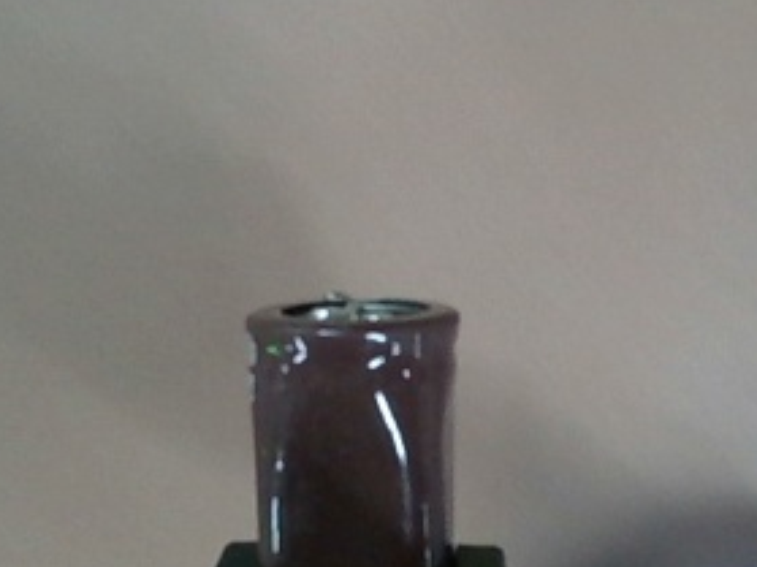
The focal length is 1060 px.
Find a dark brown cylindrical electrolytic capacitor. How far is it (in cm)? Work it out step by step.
Pixel: (354, 375)
Opposite edges: (259, 535), (449, 535)
Apparent size = 449 - 259 = 190 px
True size: about 2.6 cm
Depth = focal length * true size / apparent size = 1060 * 2.6 / 190 = 14.5 cm
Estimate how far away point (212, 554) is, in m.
0.23
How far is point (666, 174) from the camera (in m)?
0.23
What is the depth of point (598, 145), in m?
0.23
